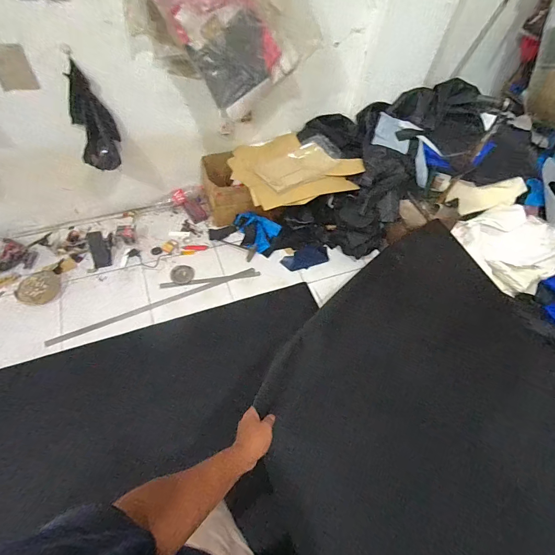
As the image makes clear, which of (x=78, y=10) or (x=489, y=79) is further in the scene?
(x=489, y=79)

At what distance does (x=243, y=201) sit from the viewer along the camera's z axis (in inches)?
71.57

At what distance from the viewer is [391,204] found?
5.794 feet

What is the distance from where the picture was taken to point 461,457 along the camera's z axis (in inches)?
37.51

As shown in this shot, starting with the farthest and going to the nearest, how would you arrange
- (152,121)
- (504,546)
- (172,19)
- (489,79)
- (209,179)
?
(489,79), (209,179), (152,121), (172,19), (504,546)

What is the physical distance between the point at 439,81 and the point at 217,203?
1495 mm

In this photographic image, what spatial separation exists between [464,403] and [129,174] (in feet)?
6.028

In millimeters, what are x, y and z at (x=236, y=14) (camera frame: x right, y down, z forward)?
(-148, -959, 1172)

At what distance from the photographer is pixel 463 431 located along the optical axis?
1.022 metres

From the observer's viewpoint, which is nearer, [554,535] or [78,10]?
[554,535]

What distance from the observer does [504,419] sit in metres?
1.102

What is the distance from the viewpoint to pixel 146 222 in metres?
1.883

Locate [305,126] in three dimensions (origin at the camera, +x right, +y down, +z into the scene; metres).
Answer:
(0.165, -0.872, 1.858)

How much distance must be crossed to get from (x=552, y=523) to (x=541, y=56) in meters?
2.074

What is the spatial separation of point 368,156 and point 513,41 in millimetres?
1122

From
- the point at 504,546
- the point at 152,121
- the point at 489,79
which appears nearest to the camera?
the point at 504,546

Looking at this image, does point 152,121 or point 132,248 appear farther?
point 132,248

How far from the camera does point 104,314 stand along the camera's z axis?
1515mm

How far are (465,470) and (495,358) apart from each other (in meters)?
0.751

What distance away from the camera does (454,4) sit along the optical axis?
156.7cm

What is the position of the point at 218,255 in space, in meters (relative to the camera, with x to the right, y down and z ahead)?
(-0.321, -0.121, 1.757)

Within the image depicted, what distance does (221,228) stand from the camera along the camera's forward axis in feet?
6.089

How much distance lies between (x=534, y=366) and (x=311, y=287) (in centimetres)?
117.2
